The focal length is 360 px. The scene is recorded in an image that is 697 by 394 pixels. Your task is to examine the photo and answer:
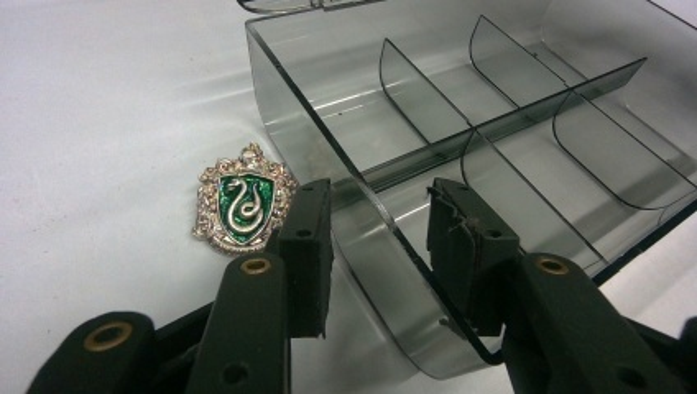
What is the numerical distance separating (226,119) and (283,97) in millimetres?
52

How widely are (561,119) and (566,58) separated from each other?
0.071 meters

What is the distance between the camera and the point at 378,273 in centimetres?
9.7

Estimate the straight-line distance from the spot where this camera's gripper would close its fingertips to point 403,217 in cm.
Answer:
2.3

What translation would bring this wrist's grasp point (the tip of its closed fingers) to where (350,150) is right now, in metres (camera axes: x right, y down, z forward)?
(-0.009, -0.027, 0.036)

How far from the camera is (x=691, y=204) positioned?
96mm

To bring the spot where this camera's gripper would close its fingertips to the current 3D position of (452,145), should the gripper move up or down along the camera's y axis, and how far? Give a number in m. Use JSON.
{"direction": "up", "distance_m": 0.027}

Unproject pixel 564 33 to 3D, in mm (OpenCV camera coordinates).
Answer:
(123, -94, 202)

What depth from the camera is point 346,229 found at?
10.8 centimetres

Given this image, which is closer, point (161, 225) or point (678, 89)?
point (161, 225)

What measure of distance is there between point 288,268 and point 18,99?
0.153m

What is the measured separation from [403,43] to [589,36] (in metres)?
0.109

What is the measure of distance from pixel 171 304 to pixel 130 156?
0.063m

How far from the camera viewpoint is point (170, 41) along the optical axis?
175 millimetres

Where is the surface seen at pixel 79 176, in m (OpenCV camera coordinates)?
(-0.097, -0.008, 0.128)

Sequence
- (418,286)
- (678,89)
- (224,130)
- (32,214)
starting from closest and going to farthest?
(418,286), (32,214), (224,130), (678,89)

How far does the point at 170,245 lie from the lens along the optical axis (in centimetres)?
11.8

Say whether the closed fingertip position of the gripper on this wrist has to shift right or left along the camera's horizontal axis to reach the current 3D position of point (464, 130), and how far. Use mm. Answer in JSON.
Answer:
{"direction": "right", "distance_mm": 32}

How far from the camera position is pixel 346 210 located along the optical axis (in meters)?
0.101

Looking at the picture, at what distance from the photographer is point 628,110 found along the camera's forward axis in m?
0.189

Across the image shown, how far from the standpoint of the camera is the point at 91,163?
131mm

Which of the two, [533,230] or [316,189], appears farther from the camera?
[533,230]

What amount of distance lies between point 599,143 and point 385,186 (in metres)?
0.101

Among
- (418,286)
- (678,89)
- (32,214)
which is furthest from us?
(678,89)

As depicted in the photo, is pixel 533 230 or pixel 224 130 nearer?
pixel 533 230

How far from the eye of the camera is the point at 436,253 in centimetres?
8.4

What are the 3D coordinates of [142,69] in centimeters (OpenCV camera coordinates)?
(-9.4, -5.9, 16.2)
